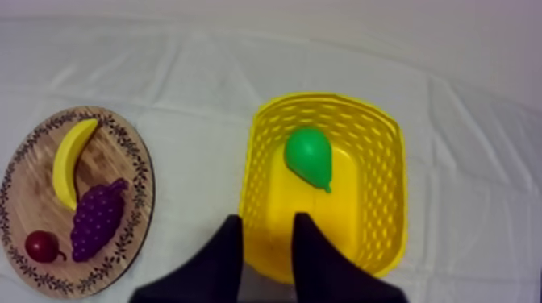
Would the wooden board near [25, 189] appear on the left or right if this photo were shown unmirrored?
left
Suppose the image were accidentally flipped left-to-right. On which side of centre would the wooden board near [25, 189] then be, left or right?
right
